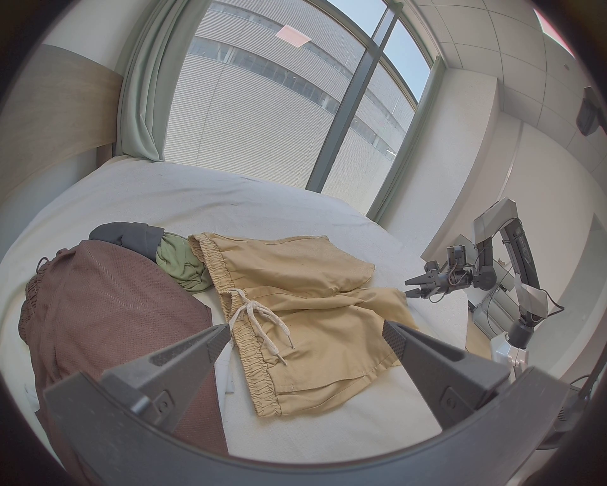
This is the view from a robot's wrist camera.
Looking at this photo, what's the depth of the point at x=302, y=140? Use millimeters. approximately 1246 mm
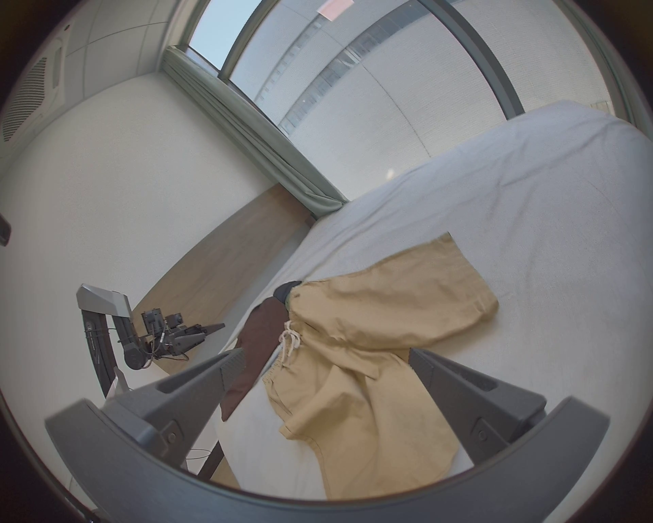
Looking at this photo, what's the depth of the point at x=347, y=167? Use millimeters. approximately 1188 mm
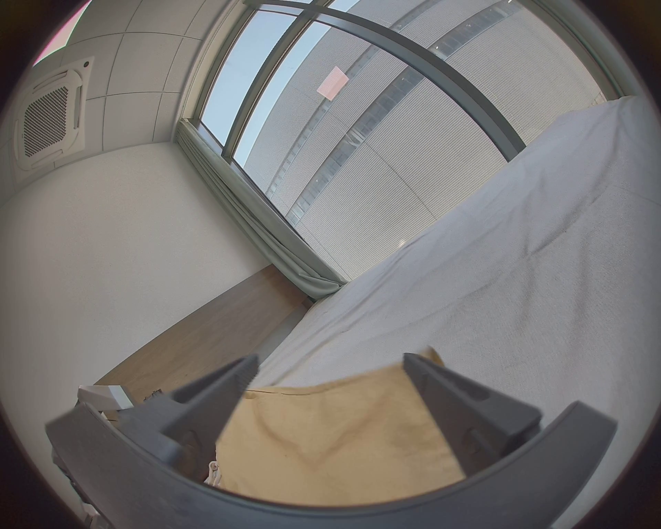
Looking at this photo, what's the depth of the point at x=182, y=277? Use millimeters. approximately 948 mm
